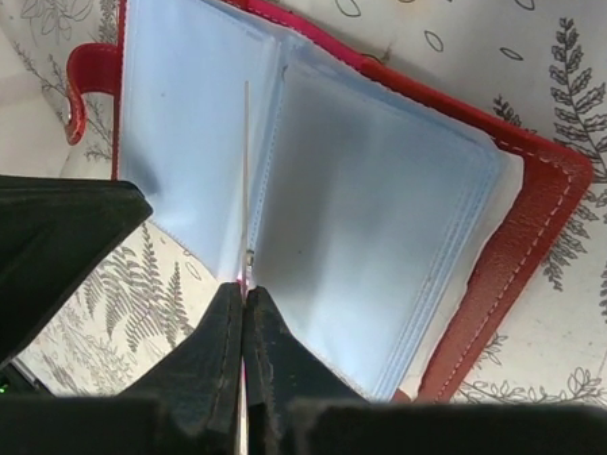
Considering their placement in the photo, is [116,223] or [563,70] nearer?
[563,70]

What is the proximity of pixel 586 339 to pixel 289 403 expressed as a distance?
99 millimetres

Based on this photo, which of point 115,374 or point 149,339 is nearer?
point 149,339

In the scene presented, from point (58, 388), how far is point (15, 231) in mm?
287

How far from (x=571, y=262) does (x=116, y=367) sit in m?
0.275

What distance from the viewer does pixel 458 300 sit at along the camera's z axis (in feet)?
0.510

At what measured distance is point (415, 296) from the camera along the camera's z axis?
0.514ft

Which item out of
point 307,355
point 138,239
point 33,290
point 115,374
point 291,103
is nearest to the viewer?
point 307,355

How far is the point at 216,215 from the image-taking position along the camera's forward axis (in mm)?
202

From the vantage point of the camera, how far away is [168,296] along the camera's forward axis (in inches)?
10.53

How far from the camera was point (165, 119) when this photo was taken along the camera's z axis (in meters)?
0.198

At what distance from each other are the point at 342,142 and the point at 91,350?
0.269m

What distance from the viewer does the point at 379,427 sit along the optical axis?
0.033 m

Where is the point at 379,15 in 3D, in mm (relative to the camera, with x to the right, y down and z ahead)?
(18, -53, 147)

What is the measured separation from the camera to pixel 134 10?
18.5 centimetres

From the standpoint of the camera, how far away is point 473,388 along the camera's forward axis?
0.174 metres

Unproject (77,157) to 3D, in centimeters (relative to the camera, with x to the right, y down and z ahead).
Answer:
(-10.9, -3.4, 27.2)

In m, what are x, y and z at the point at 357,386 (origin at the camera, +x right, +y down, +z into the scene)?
(0.016, 0.050, 0.185)

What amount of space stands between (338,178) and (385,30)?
1.54 inches

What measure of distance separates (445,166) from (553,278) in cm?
3.9

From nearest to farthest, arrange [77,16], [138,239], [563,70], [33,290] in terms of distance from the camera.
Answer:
[563,70]
[33,290]
[77,16]
[138,239]

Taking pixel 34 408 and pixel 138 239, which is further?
pixel 138 239

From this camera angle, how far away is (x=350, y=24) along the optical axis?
0.501 ft
